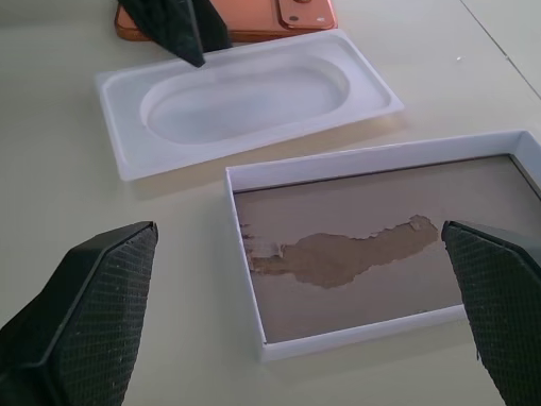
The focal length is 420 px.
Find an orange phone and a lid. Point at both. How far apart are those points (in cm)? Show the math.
Orange phone: pixel (261, 10), depth ~ 31.5 cm
Lid: pixel (174, 116), depth ~ 25.4 cm
Gap in the image plane ~ 10.7 cm
Depth gap = 31.5 - 25.4 = 6.1 cm
Total distance = sqrt(gap in the image plane**2 + depth gap**2) = sqrt(10.7**2 + 6.1**2) = 12.3 cm
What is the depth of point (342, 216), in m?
0.219
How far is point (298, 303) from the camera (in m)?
0.188
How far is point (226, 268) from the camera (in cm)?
19.6
